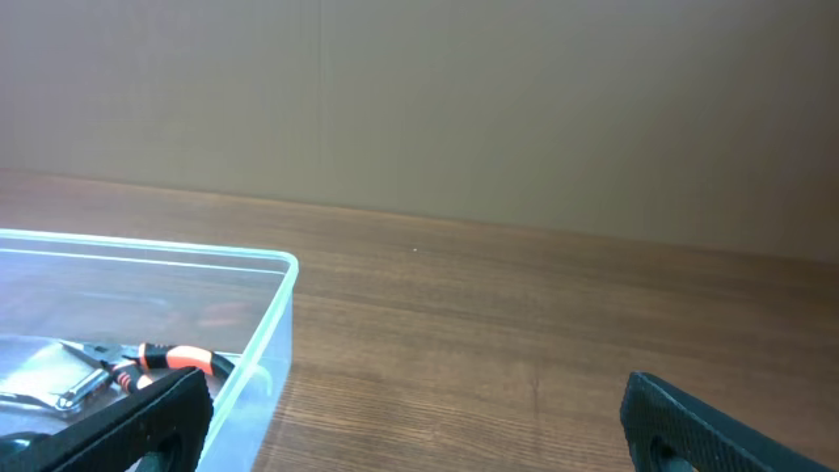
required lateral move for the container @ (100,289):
left
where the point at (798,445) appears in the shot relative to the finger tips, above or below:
below
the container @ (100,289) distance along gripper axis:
218 millimeters
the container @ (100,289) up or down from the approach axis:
down
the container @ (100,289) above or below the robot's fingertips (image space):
above
